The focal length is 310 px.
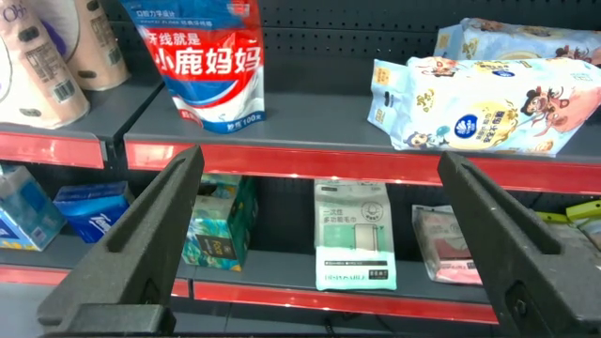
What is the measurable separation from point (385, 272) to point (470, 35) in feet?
1.476

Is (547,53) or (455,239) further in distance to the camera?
(455,239)

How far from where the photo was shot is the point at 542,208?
788 mm

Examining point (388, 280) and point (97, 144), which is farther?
point (388, 280)

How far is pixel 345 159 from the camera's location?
38.6 cm

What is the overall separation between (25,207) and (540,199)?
1.171 meters

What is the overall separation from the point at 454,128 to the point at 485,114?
34mm

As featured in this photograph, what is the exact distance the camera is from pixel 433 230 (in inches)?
28.03

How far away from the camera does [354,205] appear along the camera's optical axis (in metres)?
0.685

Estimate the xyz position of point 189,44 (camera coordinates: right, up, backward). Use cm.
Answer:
(-12.5, 14.8, -34.9)

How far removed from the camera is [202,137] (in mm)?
397

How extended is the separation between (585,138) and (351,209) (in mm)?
396

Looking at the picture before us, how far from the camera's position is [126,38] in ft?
1.942

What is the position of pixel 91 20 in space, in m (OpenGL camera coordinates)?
(-0.286, 0.214, -0.424)

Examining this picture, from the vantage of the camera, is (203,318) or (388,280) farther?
(203,318)

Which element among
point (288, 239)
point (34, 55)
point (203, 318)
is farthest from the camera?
point (203, 318)

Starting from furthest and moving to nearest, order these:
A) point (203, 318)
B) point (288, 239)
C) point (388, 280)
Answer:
point (203, 318) → point (288, 239) → point (388, 280)

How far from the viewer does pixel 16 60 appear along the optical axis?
1.137 feet

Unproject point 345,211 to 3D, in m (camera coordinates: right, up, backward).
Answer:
(0.097, -0.078, -0.676)

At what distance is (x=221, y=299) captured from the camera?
0.649m

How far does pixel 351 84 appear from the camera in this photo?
50.9cm

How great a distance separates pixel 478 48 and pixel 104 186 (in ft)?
2.381

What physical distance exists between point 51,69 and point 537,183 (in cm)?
61.3
